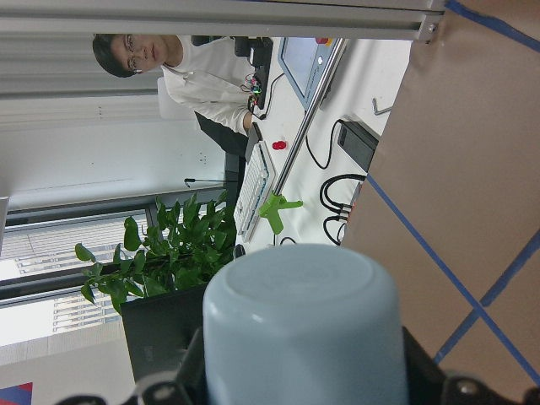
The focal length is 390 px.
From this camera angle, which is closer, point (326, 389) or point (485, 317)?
point (326, 389)

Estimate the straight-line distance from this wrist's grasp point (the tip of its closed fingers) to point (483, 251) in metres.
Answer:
0.323

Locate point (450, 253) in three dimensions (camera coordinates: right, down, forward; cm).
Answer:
(20.5, 5.9, 45.1)

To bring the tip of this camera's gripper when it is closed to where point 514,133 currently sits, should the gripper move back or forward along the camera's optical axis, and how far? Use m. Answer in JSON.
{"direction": "forward", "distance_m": 0.200}

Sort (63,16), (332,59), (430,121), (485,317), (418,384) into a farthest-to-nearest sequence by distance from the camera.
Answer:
1. (332,59)
2. (430,121)
3. (485,317)
4. (63,16)
5. (418,384)

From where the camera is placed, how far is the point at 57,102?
3.182 meters

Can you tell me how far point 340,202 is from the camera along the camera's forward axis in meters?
0.788

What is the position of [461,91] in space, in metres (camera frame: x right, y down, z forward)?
(0.197, -0.115, 0.407)

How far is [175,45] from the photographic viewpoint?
1410mm

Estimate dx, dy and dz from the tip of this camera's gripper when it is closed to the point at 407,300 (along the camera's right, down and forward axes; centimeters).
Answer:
(17.3, 7.6, 37.3)

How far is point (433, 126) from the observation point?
1.475 ft

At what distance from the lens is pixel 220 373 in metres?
0.108

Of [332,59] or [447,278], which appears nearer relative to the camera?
[447,278]

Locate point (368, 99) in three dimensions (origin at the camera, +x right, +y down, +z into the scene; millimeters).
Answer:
(166, -178, 675)

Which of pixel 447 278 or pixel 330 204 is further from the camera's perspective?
pixel 330 204

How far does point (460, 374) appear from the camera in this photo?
459mm

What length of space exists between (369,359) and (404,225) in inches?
17.52

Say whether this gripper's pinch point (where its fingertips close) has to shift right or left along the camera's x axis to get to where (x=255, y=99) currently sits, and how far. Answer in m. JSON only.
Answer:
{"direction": "left", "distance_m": 0.061}

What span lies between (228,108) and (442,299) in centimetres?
127.6

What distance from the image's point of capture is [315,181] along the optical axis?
2.962 feet

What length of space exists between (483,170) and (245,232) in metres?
1.083

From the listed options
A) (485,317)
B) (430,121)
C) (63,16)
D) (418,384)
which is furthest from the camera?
(430,121)

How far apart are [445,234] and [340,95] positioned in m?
0.393

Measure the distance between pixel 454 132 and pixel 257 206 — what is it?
34.51 inches

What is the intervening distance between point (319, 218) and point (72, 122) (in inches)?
121.11

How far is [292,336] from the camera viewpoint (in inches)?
3.73

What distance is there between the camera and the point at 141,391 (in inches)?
4.33
